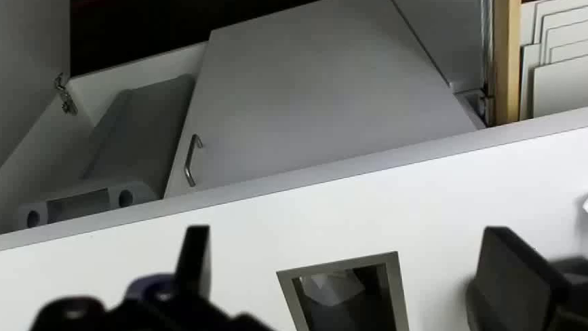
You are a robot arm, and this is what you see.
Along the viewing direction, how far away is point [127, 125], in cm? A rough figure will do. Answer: 110 centimeters
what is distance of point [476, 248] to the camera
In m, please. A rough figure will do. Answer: 0.67 meters
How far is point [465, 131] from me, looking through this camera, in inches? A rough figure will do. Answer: 26 inches
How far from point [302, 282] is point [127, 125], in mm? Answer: 615 millimeters
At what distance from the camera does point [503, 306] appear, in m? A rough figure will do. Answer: 0.15 meters
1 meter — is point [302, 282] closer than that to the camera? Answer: Yep
